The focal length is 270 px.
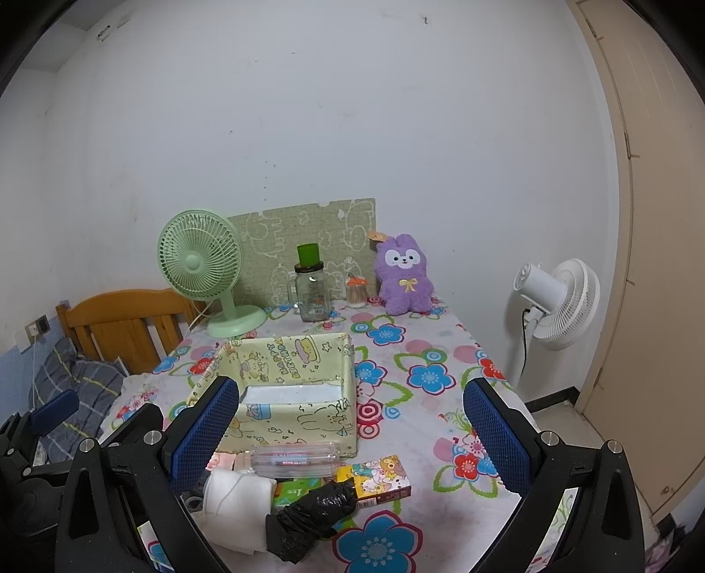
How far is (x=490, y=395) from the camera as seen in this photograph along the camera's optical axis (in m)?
0.09

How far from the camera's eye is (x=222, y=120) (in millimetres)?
589

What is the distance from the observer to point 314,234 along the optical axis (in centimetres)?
73.3

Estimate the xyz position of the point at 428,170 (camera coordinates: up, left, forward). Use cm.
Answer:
(36.6, -21.7, 67.2)

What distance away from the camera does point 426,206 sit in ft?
2.33

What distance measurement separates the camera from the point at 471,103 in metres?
0.59

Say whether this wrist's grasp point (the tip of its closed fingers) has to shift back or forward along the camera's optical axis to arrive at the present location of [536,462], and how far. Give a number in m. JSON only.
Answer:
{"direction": "back", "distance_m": 0.075}

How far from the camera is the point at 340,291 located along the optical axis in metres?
0.80

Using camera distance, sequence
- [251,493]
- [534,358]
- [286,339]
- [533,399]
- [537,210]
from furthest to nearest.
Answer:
[533,399] → [534,358] → [537,210] → [286,339] → [251,493]

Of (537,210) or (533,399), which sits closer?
(537,210)

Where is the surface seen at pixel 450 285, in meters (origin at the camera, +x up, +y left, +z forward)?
(0.051, -0.310, 0.798)

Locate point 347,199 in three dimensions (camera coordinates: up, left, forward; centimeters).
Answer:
(28.0, 0.8, 70.0)

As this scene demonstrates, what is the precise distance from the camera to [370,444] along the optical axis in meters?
0.31

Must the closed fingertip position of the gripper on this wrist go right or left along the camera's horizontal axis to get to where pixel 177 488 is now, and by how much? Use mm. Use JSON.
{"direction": "left", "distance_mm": 51}

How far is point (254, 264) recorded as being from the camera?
75.6 cm

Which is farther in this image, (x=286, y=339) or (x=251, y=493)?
(x=286, y=339)

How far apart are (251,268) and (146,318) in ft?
1.59

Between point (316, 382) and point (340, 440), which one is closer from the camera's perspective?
point (340, 440)

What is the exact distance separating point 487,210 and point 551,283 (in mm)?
290

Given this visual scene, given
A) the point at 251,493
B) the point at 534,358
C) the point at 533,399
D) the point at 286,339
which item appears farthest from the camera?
the point at 533,399

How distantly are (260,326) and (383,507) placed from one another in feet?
1.79

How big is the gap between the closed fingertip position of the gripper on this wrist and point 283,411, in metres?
0.17

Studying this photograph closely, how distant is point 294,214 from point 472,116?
0.61 m

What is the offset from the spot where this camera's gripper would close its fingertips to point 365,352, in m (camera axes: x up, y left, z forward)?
(-0.060, -0.028, 0.390)

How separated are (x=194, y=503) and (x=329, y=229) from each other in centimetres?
68.5

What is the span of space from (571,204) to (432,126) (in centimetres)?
59.9

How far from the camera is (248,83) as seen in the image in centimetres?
54.9
